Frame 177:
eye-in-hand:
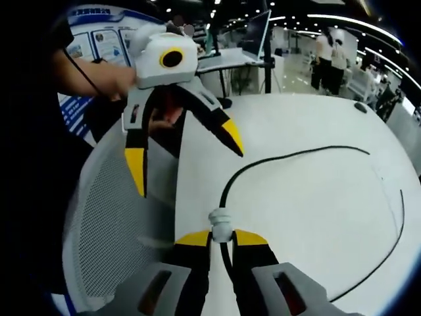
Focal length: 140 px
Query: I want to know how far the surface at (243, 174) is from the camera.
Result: Around 11.5 inches
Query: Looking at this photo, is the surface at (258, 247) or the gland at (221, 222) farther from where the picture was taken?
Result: The gland at (221, 222)
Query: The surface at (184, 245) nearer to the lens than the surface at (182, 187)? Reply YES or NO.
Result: YES
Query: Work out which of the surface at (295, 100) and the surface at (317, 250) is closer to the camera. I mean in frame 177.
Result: The surface at (317, 250)
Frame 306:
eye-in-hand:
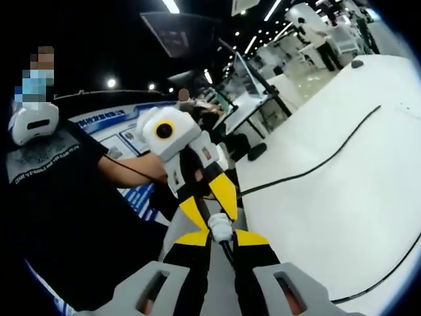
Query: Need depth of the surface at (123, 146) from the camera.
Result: Around 63.9 inches
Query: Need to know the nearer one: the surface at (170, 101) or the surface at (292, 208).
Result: The surface at (292, 208)
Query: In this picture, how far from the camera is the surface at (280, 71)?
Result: Around 148.8 inches
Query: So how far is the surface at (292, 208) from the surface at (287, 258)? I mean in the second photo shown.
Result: Around 4.5 inches
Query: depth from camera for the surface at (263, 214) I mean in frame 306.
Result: Around 12.8 inches
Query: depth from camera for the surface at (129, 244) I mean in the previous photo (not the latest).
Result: Around 7.3 inches
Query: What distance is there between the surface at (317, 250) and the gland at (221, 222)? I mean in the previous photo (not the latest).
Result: Around 8.1 inches
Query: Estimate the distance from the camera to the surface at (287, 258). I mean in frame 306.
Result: Around 7.5 inches
